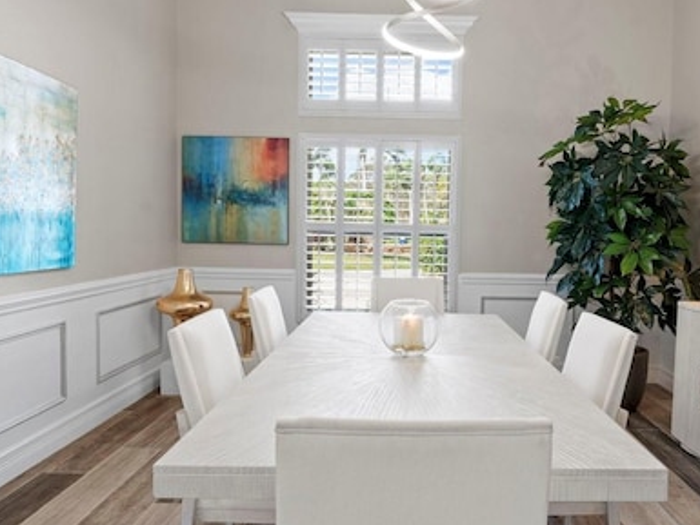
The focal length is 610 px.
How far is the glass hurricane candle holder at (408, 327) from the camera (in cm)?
217.4
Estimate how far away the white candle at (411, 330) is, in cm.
217.4
